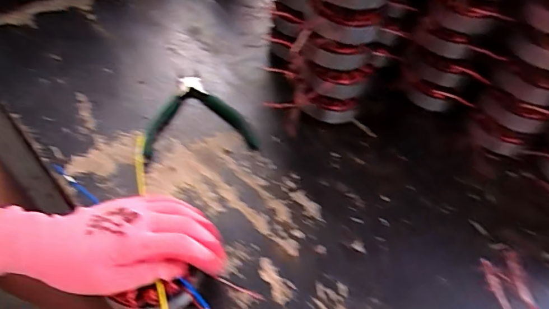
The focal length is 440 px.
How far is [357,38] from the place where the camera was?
18.62 inches

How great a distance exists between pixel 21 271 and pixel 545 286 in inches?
19.20

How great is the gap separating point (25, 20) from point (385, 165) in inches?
21.67

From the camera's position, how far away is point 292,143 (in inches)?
21.00

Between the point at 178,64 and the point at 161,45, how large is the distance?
5.7cm

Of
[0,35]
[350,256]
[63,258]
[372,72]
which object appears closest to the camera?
[63,258]

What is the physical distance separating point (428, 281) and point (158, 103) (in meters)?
0.377

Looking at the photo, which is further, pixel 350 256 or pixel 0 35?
pixel 0 35

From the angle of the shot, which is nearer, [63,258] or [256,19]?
[63,258]

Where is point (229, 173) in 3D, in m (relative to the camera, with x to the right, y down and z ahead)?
(-0.051, 0.022, 0.498)

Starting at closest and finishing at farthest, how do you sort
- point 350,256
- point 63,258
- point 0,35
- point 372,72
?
1. point 63,258
2. point 350,256
3. point 372,72
4. point 0,35

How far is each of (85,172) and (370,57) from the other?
1.128ft

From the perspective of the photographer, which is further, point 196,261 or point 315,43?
point 315,43

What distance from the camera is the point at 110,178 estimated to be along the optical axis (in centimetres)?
47.2

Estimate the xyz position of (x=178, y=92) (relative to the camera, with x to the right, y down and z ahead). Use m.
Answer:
(-0.124, -0.081, 0.565)

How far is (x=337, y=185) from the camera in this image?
0.499 metres

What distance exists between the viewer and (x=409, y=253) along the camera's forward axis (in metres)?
0.453

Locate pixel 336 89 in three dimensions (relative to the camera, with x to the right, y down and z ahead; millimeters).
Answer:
(73, -77, 518)

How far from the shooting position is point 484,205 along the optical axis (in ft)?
1.658

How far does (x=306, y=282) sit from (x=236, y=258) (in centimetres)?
7.3

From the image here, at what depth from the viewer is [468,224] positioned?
0.485 m

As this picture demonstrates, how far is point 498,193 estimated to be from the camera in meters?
0.518

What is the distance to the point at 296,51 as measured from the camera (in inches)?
19.04
